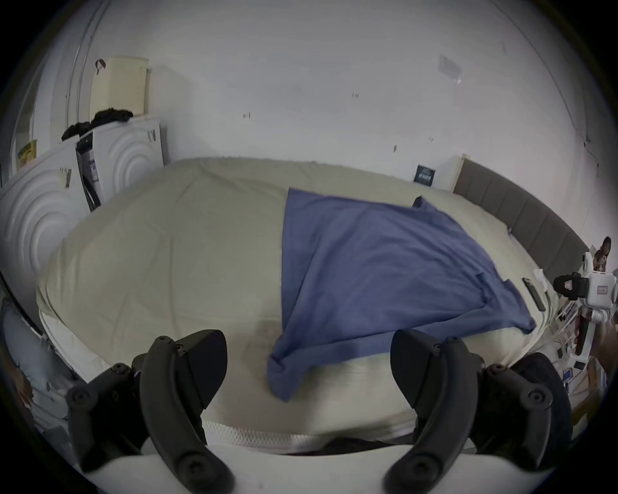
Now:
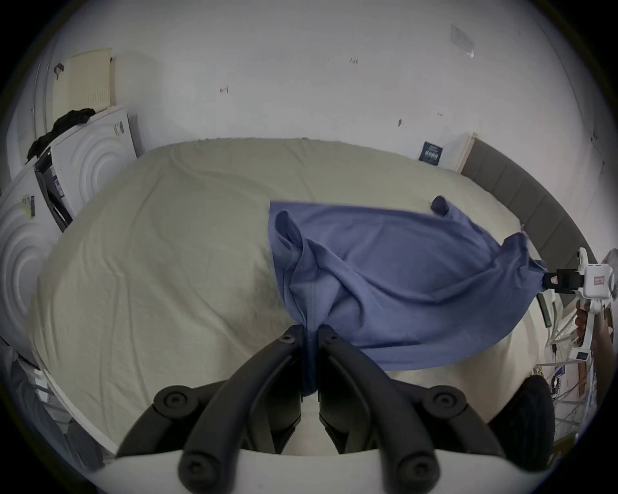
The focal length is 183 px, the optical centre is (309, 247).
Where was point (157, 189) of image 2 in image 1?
[193, 185]
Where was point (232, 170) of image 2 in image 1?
[256, 178]
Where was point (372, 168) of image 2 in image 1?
[367, 183]
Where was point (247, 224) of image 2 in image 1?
[270, 208]
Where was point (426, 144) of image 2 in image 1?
[419, 167]
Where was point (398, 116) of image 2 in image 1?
[393, 143]
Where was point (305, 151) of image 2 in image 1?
[313, 170]
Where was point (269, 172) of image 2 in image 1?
[285, 181]
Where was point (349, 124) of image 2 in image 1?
[351, 150]
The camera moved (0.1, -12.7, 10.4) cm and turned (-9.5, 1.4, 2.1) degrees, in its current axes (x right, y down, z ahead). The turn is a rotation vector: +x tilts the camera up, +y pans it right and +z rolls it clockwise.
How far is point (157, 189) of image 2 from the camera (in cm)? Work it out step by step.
Same point in image 1: (193, 185)
Lens distortion: too large to triangulate
Depth by eye ≈ 38.9 cm
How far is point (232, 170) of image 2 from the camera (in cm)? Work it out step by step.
Same point in image 1: (256, 178)
Lens distortion: too large to triangulate
Depth by eye ≈ 47.8 cm
